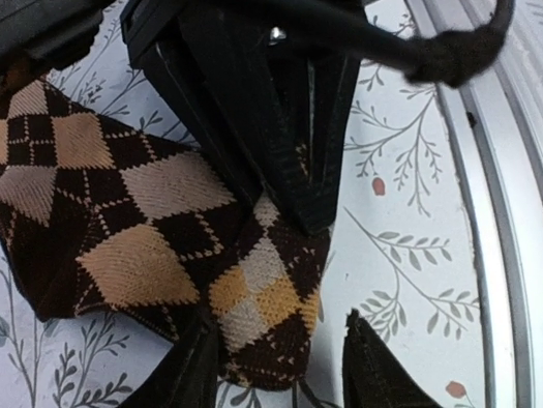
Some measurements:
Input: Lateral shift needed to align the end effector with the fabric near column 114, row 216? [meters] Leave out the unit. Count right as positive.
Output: -0.065
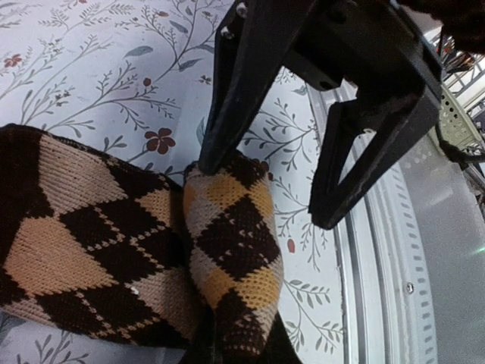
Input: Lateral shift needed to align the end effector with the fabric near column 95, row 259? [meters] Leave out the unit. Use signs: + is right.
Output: -0.056
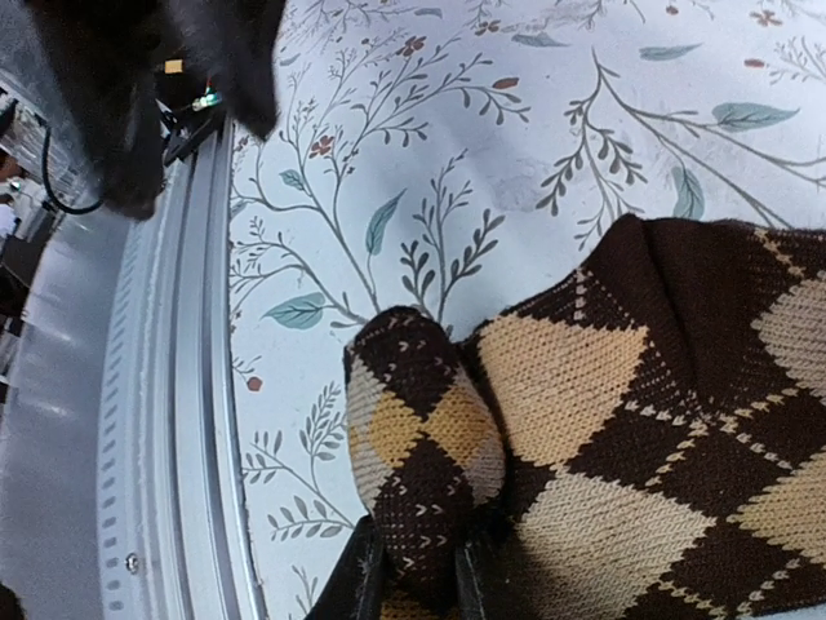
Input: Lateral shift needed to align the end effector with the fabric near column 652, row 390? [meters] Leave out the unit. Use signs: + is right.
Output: +0.046
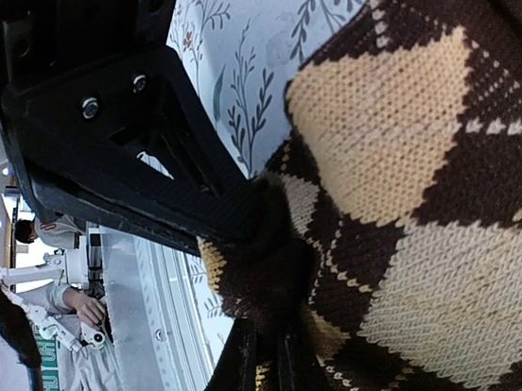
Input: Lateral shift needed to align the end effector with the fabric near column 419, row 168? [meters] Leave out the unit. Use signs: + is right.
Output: +0.027
